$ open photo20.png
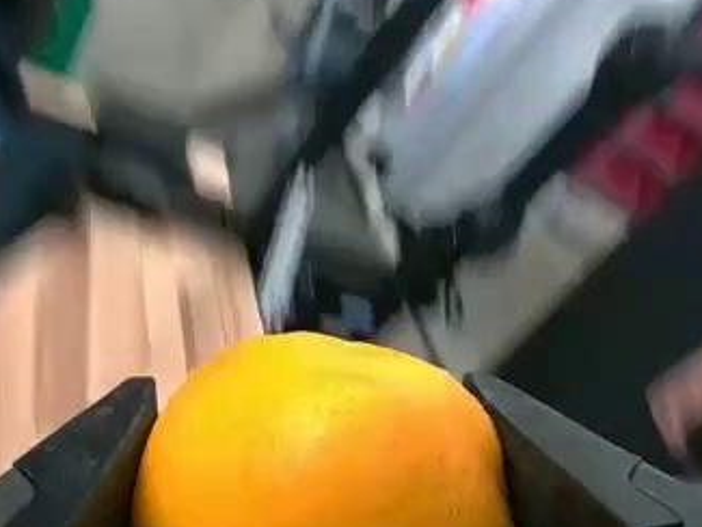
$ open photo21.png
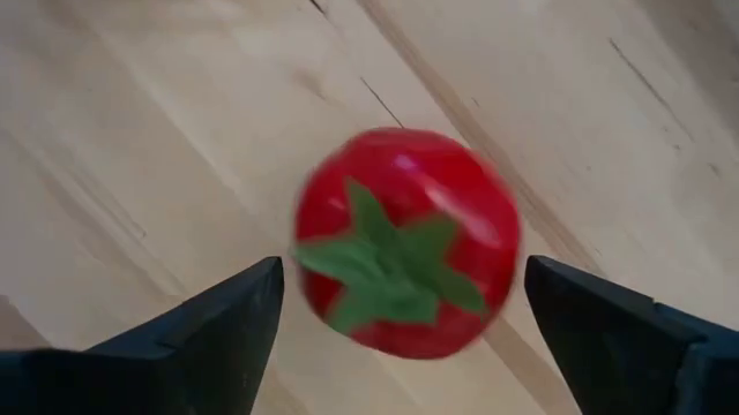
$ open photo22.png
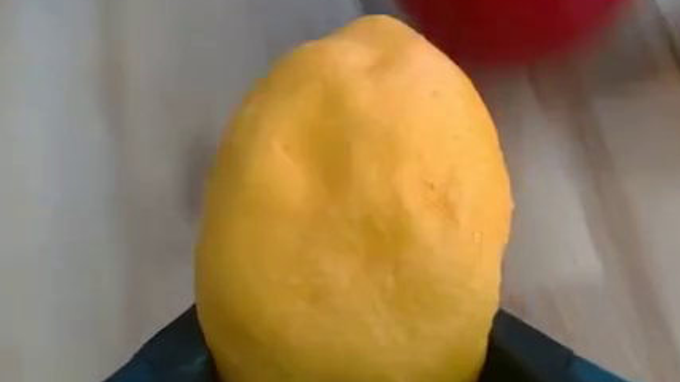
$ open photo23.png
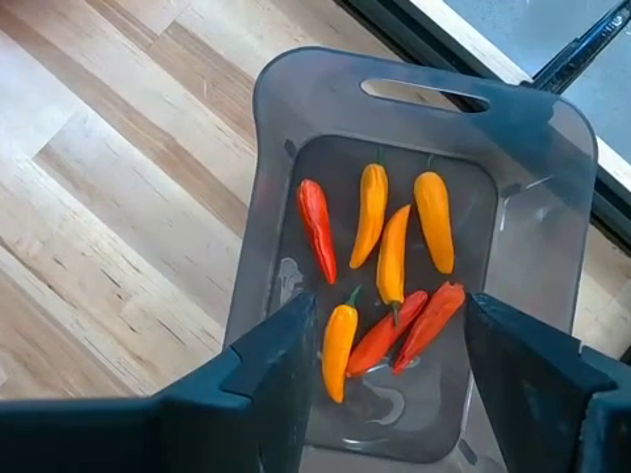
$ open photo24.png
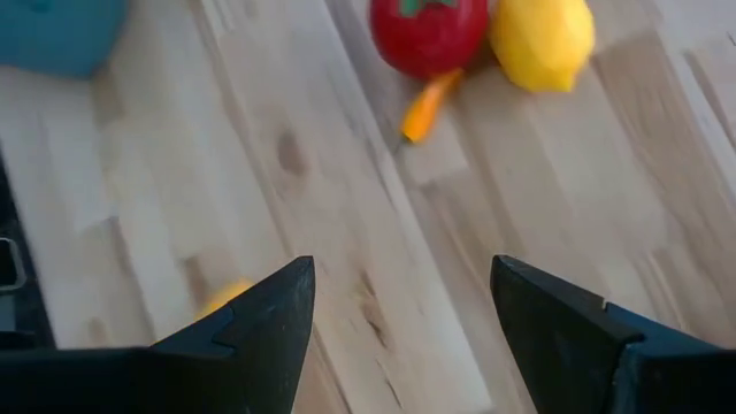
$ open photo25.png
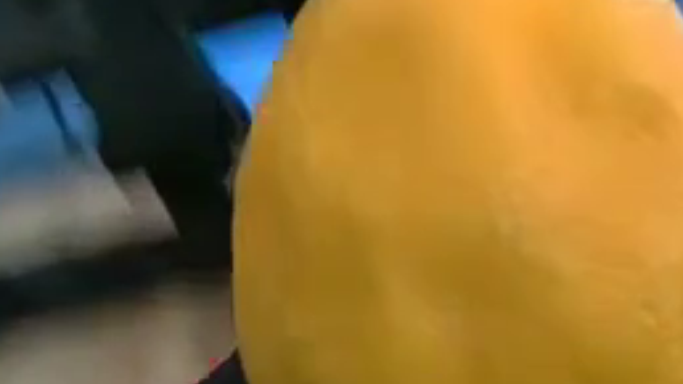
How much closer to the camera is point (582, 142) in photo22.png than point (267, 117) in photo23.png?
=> 2.4 cm
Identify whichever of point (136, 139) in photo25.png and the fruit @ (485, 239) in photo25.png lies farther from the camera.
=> point (136, 139) in photo25.png
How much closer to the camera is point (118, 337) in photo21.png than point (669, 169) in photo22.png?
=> 9.2 cm
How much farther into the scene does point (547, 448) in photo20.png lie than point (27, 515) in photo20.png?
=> 2.2 cm
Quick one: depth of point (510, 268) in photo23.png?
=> 23.7 cm
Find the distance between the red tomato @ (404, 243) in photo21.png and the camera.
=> 9.1 cm
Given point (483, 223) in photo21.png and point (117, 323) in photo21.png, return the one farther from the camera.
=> point (117, 323) in photo21.png
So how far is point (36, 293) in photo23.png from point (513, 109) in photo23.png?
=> 26.5 cm
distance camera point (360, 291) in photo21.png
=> 9.4 cm
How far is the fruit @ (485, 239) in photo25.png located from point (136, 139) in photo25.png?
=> 46.4 cm
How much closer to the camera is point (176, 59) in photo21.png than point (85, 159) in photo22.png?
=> 2.8 cm
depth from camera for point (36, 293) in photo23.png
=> 25.2 cm
